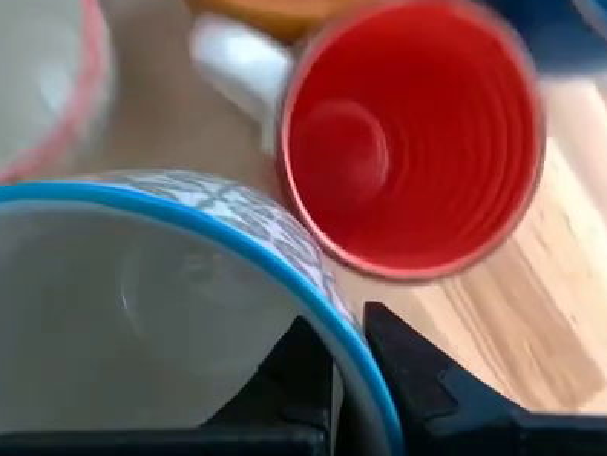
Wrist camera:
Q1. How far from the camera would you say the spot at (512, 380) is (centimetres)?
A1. 34.5 cm.

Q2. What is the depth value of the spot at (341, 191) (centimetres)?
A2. 25.6 cm.

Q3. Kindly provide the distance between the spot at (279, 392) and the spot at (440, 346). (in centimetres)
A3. 28.7 cm.

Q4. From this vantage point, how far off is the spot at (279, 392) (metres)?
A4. 0.067 m.

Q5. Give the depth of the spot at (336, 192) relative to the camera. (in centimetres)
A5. 25.6 cm.

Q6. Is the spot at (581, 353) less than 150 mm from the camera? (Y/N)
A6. N.

